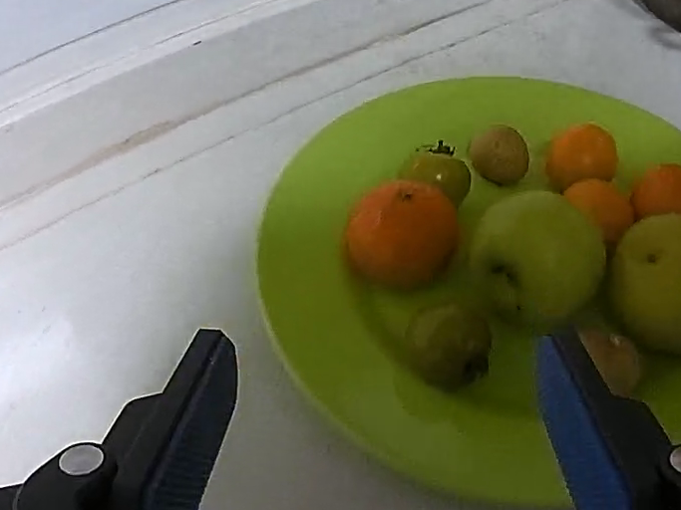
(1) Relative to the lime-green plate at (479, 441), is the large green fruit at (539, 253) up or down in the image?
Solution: up
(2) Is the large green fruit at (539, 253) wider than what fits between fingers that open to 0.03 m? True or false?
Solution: true
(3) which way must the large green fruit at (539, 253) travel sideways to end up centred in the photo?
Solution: left
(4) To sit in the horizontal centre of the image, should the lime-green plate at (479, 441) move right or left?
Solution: left
